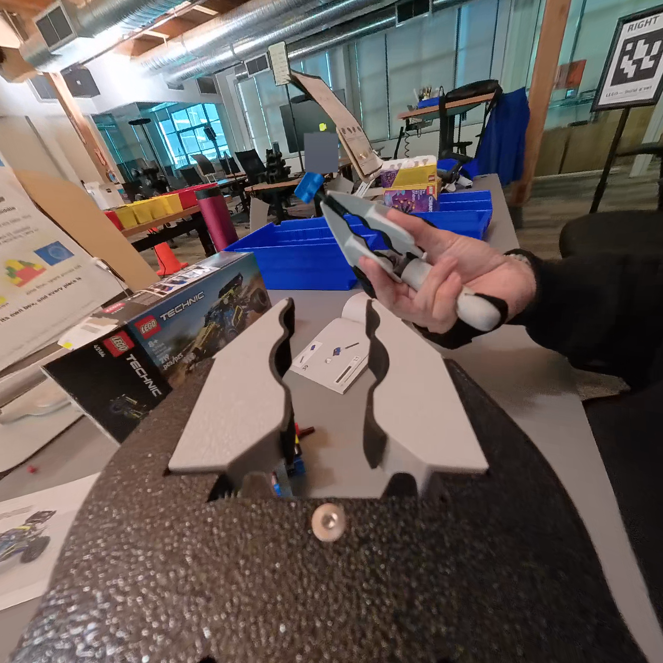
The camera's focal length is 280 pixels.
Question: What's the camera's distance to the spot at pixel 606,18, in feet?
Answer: The camera is separated from the spot at pixel 606,18 by 14.2 ft.

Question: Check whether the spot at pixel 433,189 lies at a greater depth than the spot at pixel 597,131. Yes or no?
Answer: No.

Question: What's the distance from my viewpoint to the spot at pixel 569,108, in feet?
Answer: The spot at pixel 569,108 sits 16.1 ft from the camera.

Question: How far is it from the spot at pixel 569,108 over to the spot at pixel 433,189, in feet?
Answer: The 3D distance between the spot at pixel 569,108 and the spot at pixel 433,189 comes to 22.3 ft.

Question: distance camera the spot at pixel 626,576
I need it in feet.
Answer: The spot at pixel 626,576 has a depth from the camera of 0.6 ft.

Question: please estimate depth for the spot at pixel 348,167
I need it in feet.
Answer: The distance between the lens and the spot at pixel 348,167 is 15.7 ft.

